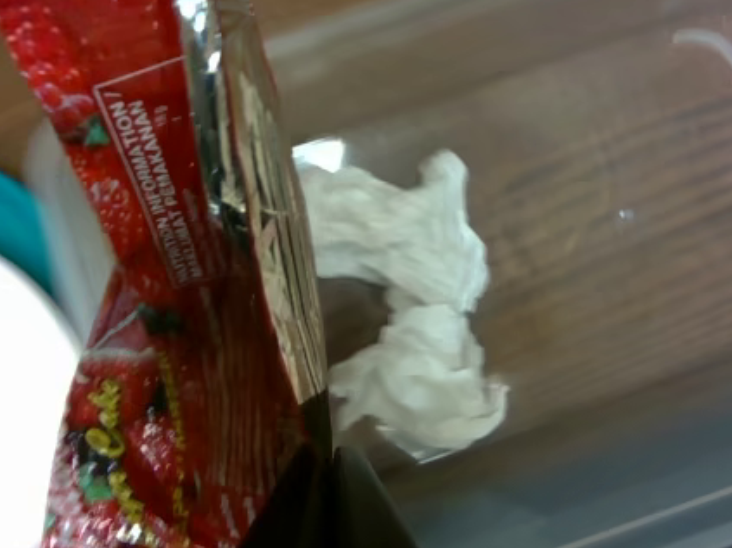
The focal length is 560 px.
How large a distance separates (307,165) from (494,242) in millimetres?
95

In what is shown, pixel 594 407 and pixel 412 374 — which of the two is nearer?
pixel 412 374

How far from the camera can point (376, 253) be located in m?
0.239

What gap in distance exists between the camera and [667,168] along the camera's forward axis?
27.8 centimetres

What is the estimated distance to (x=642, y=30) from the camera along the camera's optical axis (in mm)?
273

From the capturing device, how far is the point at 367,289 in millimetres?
261

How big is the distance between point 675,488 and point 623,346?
0.085 meters

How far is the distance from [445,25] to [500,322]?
0.142 meters

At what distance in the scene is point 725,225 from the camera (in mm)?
281

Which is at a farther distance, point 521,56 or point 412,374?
point 521,56

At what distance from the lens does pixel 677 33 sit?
0.277 metres

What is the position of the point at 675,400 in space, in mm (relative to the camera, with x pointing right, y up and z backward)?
(146, -60, -274)

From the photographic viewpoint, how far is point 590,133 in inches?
10.79

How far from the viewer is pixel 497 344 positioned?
10.65 inches

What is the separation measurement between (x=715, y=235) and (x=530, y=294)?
0.095 m

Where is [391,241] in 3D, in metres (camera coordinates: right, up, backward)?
(0.010, 0.014, -0.238)

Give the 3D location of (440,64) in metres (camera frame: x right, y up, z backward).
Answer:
(0.034, 0.098, -0.264)

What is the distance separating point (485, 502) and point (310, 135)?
19.1 centimetres

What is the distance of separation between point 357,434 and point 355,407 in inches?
0.97

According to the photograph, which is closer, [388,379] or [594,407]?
[388,379]

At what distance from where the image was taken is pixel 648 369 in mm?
278
